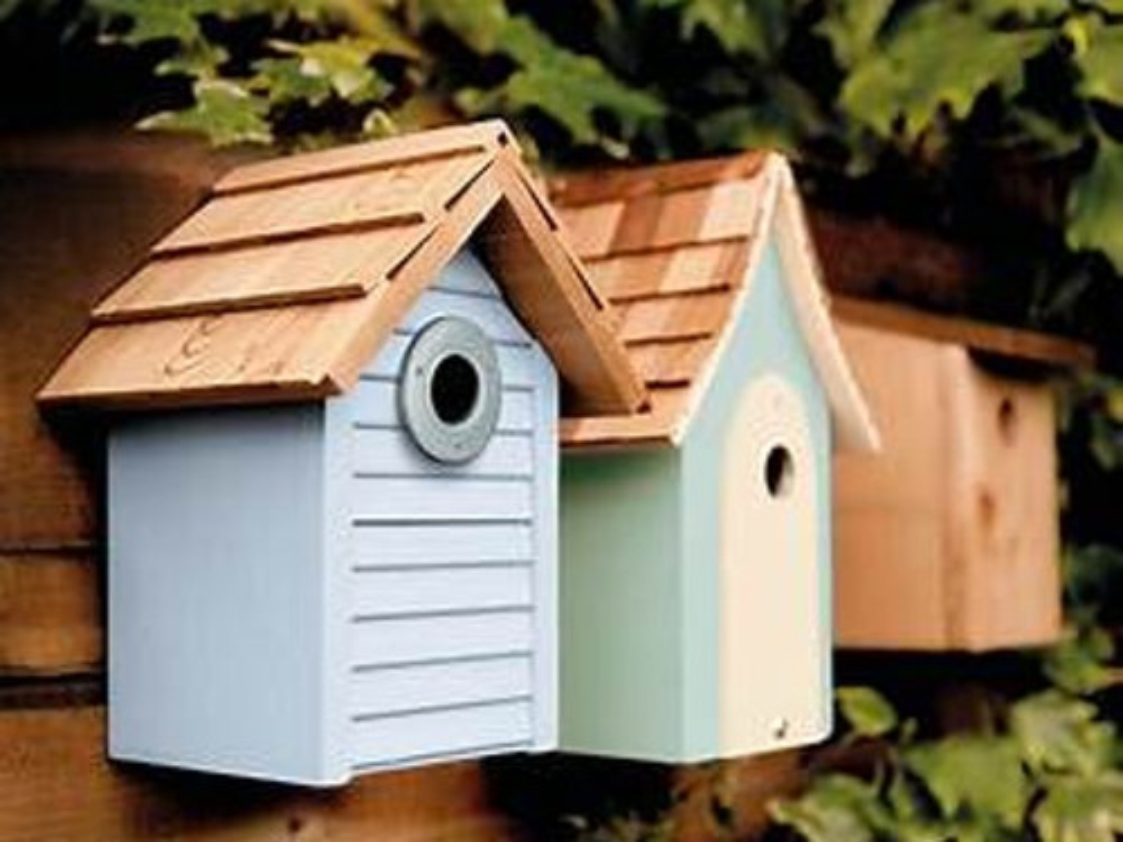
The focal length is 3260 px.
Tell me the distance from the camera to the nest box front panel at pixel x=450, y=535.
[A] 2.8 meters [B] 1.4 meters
B
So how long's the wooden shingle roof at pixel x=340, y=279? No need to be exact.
0.2 meters
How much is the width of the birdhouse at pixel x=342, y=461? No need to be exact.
0.2 meters
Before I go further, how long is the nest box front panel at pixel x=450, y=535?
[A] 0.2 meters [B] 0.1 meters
A
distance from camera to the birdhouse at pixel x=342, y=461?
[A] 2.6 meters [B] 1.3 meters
B
